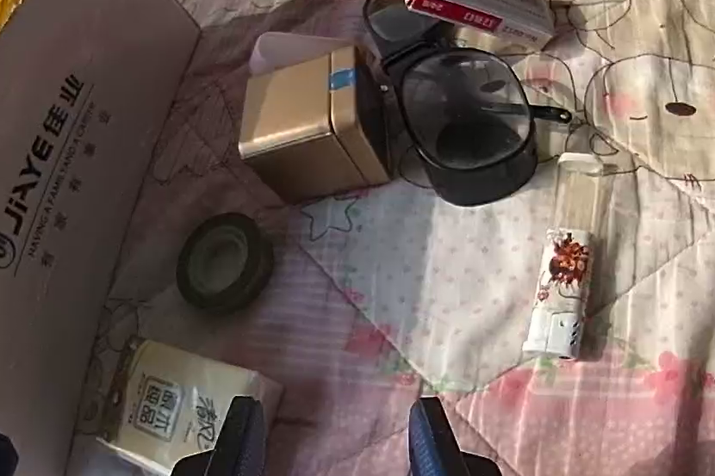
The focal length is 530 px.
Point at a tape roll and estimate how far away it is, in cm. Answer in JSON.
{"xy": [224, 269], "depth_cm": 24.4}
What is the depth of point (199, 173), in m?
0.279
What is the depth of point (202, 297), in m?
0.241
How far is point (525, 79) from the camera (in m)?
0.221
